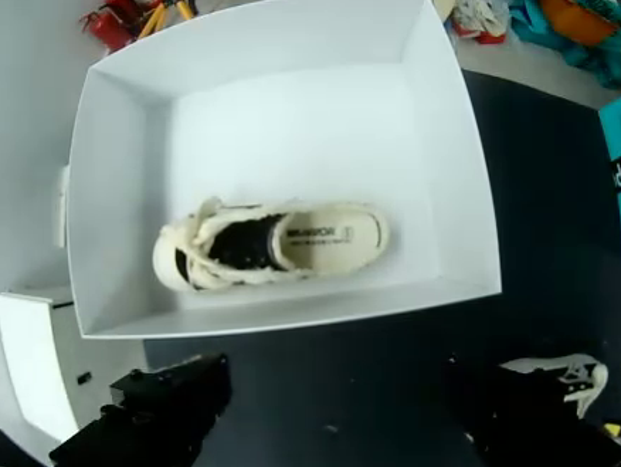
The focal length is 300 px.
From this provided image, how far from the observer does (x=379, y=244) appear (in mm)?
300

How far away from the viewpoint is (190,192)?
0.357 meters

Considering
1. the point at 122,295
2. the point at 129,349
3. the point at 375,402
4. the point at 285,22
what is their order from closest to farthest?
the point at 285,22, the point at 122,295, the point at 375,402, the point at 129,349

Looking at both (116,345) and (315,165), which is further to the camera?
(116,345)

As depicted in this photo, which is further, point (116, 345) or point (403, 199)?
point (116, 345)

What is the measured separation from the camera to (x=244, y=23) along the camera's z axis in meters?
0.248

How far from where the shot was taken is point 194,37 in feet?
0.835

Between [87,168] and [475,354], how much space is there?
51.1cm

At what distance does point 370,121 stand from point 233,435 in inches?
17.80

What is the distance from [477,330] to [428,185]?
7.58 inches

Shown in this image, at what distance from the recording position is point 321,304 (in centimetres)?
27.6

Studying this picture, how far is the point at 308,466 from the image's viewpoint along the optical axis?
0.326 m

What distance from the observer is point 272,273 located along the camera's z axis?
0.252 m

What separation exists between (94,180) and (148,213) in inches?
4.10

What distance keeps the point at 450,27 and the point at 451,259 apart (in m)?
1.279

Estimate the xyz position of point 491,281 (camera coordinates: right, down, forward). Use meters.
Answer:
(0.140, 0.036, 0.200)

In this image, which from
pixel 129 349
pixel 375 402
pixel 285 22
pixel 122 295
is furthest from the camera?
pixel 129 349

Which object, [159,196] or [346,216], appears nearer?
[346,216]

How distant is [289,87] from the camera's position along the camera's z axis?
0.355 meters

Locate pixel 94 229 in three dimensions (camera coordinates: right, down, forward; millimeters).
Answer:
(-232, -9, 259)

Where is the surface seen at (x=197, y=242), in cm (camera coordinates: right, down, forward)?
(-10.8, 0.7, 27.4)

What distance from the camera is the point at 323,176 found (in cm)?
34.5

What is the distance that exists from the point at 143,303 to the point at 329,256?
242 mm
